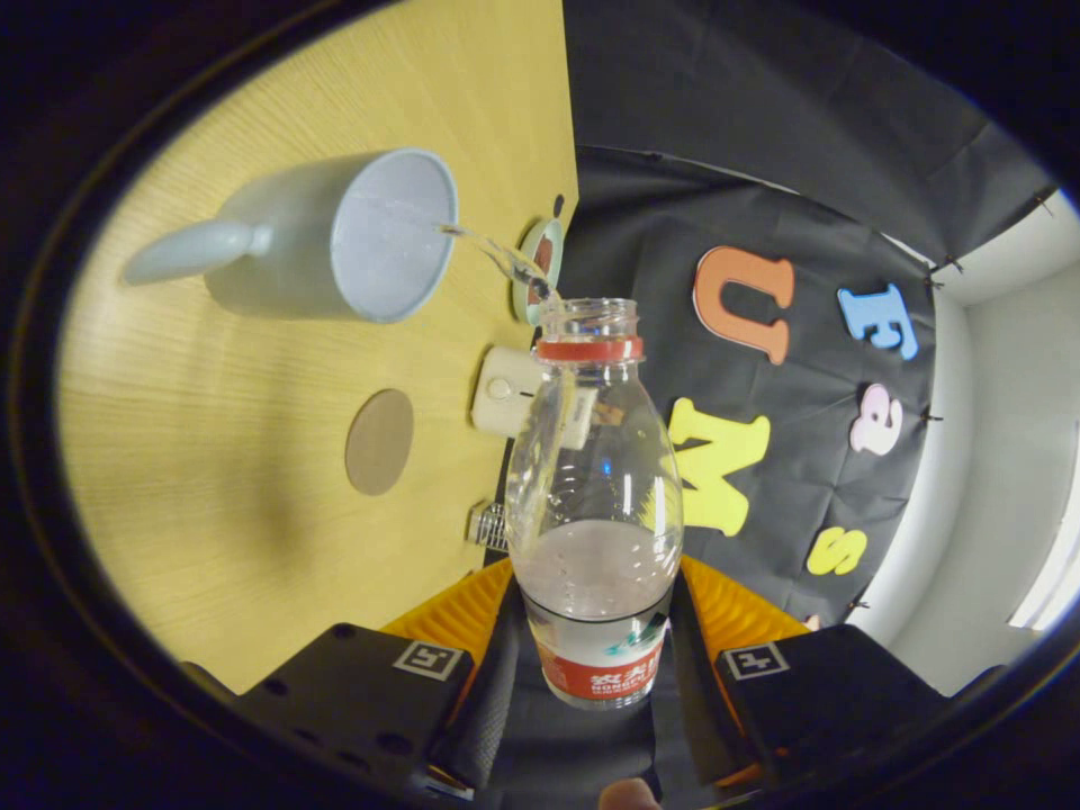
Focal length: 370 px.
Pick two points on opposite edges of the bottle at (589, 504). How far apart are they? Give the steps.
Physical span ~ 5.2 cm
Endpoints: (505, 504), (681, 504)
Span in pixels = 681 - 505 = 176 px
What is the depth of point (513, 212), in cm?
42.7
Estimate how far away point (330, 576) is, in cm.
22.2
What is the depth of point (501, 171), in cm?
34.1
